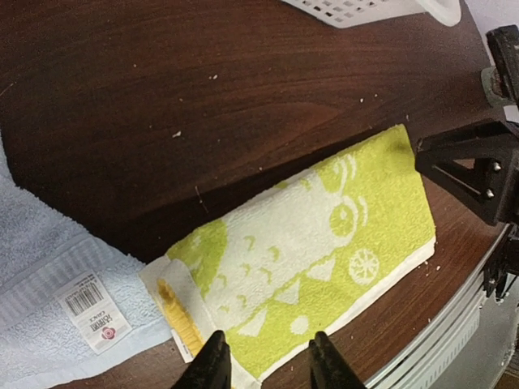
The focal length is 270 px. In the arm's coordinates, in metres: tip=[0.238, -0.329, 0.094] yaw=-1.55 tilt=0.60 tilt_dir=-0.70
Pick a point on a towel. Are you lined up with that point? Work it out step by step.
Towel: pixel (285, 269)
Going straight down, the gripper lands at: (224, 295)
Offset right in the image: about 0.044 m
Offset up in the image: about 0.011 m
Image right, in the arm's axes = (cos(yaw), sin(yaw)) = (cos(-1.55), sin(-1.55)) = (0.021, -1.000)
Image up, in the arm's axes = (-sin(yaw), cos(yaw)) = (1.000, 0.021)
Move = offset right * image right + offset up * image up = 0.044 * (0.021, -1.000) + 0.011 * (1.000, 0.021) = (0.012, -0.044) m
New position = tip + move = (0.238, -0.329) + (0.012, -0.044) = (0.250, -0.373) m
Length of the move = sqrt(0.012^2 + (-0.044)^2) = 0.046 m
Lined up (within 0.02 m)? 0.046 >= 0.02, so no
